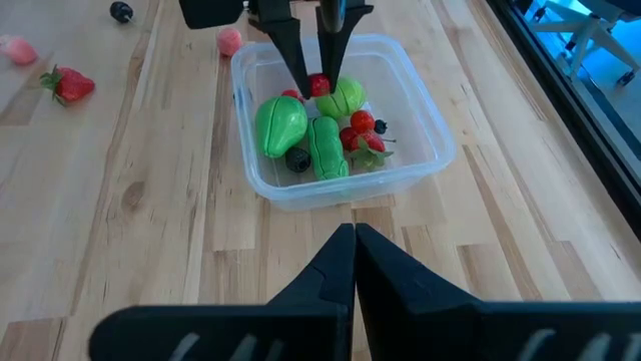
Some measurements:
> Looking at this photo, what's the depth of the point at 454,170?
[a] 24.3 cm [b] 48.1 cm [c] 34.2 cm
[c] 34.2 cm
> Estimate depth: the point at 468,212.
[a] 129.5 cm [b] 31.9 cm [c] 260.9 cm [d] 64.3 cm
[b] 31.9 cm
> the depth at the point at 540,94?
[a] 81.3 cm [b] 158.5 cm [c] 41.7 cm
[c] 41.7 cm
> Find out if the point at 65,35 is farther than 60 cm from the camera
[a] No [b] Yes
[a] No
